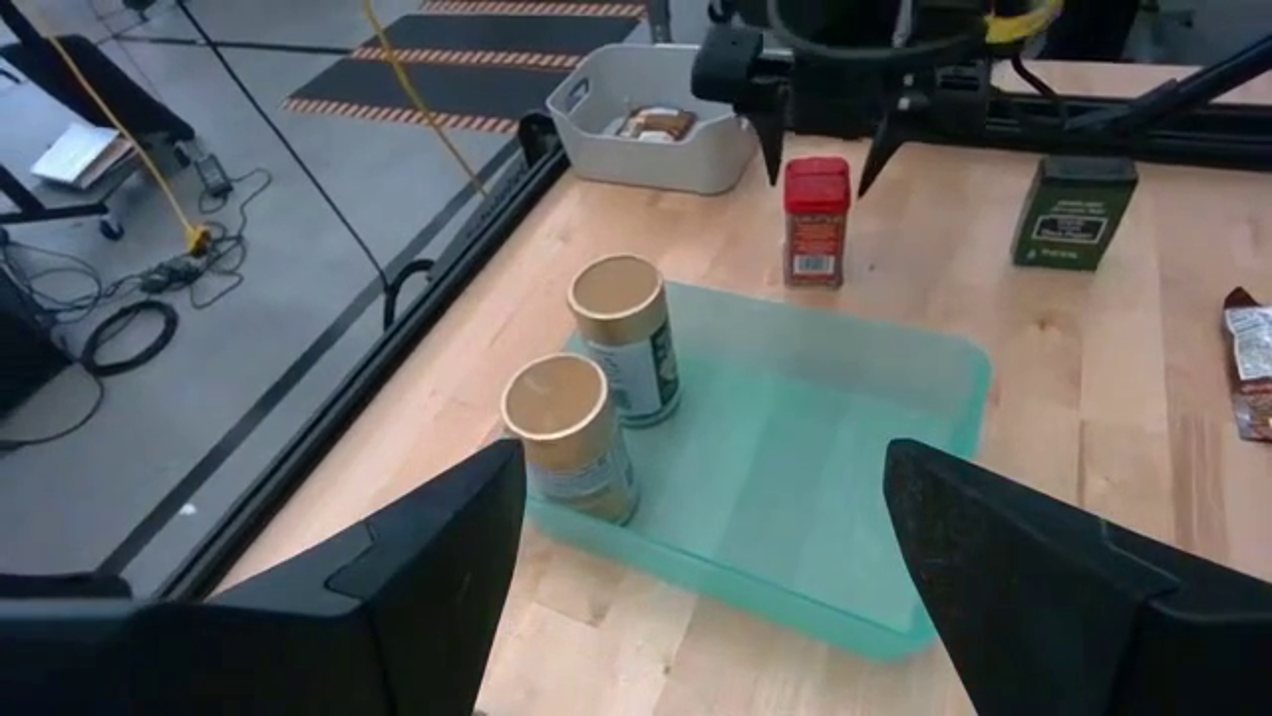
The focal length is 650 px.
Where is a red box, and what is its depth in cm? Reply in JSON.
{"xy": [815, 215], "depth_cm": 47.1}
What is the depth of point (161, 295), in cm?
210.0
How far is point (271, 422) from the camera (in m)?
1.651
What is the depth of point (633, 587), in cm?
38.2
